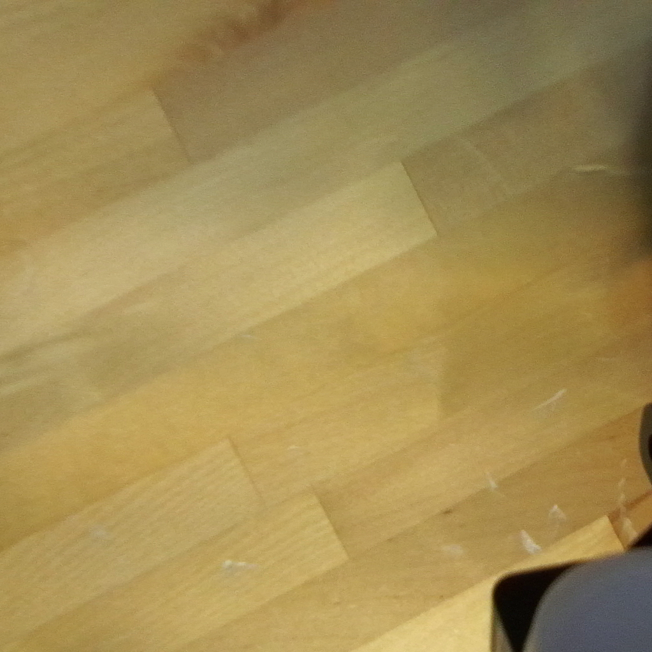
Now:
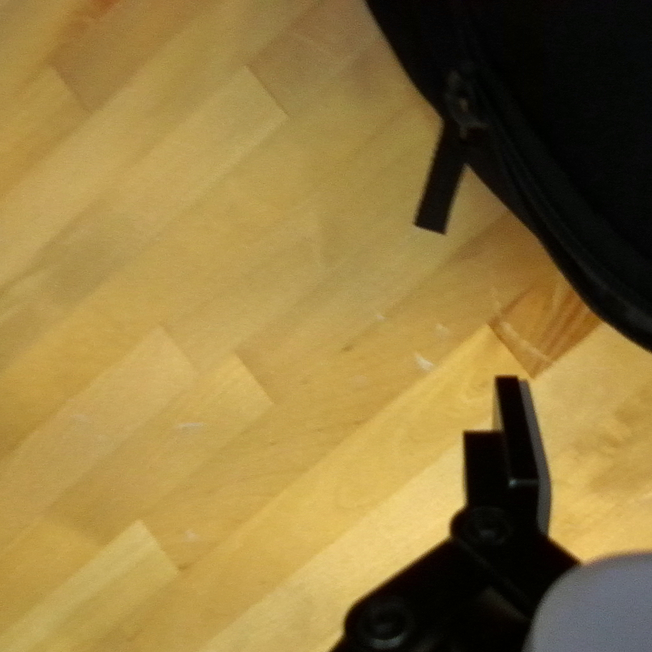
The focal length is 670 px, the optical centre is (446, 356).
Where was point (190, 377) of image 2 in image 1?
[251, 508]
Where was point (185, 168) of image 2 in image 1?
[299, 261]
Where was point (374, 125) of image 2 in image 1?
[532, 270]
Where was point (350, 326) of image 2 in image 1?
[457, 487]
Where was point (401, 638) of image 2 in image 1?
on the gripper
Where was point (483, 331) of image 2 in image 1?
[601, 522]
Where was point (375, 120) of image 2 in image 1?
[535, 265]
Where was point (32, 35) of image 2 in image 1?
[134, 44]
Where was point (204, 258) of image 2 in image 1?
[299, 372]
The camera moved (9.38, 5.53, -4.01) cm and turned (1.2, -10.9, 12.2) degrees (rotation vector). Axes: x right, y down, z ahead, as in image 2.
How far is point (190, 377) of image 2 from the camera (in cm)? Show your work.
Same point in image 1: (251, 508)
Lens distortion: small
Without the rotation = (251, 508) rotated by (-1.2, 10.9, -12.2) degrees = (418, 541)
Disparity in x = 418 − 190 = 228 px
Pixels from centre = 418 − 446 = -28 px
Depth = (focal length × move right − pixels from centre × move ahead) ÷ disparity = (670 × 9.38 − (-28) × (-4.01)) ÷ 228 = (6284.6 − 112.28) ÷ 228 = 6172.32 ÷ 228 = 27.1 cm
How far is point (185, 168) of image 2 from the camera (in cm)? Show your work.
Same point in image 1: (299, 261)
Lens distortion: small
Without the rotation = (299, 261) rotated by (-1.2, 10.9, -12.2) degrees = (413, 296)
Disparity in x = 413 − 185 = 228 px
Pixels from centre = 413 − 446 = -33 px
Depth = (focal length × move right − pixels from centre × move ahead) ÷ disparity = (670 × 9.38 − (-33) × (-4.01)) ÷ 228 = (6284.6 − 132.33) ÷ 228 = 6152.27 ÷ 228 = 27.0 cm
